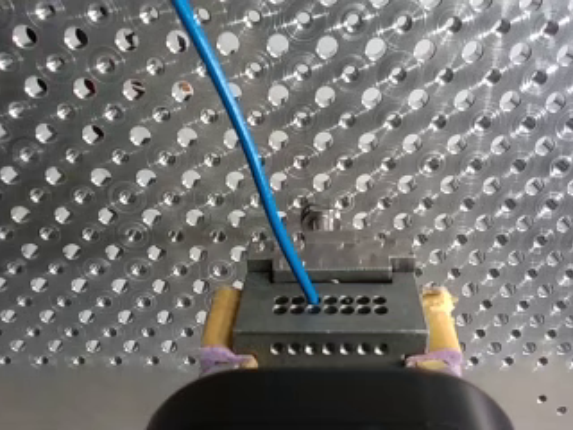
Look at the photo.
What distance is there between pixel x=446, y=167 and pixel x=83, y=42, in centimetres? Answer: roughly 16.3 cm
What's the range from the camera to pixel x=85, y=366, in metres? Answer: roughly 0.306 m
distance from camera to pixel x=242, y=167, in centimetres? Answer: roughly 24.7 cm
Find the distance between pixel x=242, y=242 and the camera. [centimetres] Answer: roughly 26.6 cm
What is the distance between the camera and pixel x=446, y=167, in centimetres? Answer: roughly 24.5 cm
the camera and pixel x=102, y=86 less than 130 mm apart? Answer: no
